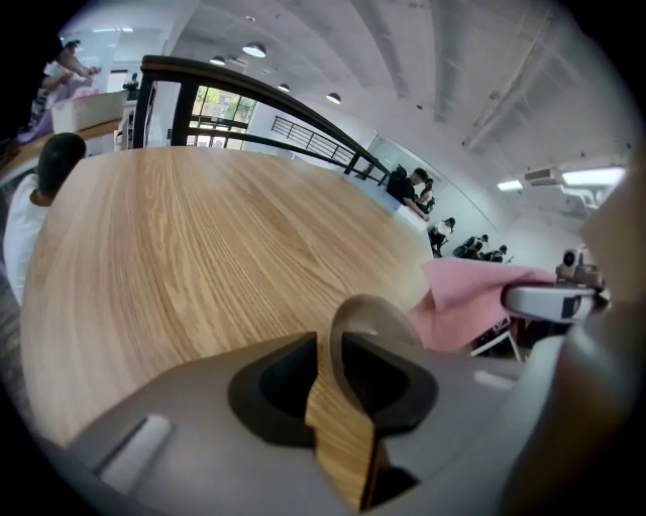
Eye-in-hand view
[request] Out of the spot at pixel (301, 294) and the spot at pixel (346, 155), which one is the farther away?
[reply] The spot at pixel (346, 155)
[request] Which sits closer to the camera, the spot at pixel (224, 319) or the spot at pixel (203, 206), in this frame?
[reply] The spot at pixel (224, 319)
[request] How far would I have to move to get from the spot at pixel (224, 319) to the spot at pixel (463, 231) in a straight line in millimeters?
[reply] 6401 mm
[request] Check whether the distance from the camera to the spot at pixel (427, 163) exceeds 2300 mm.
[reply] Yes
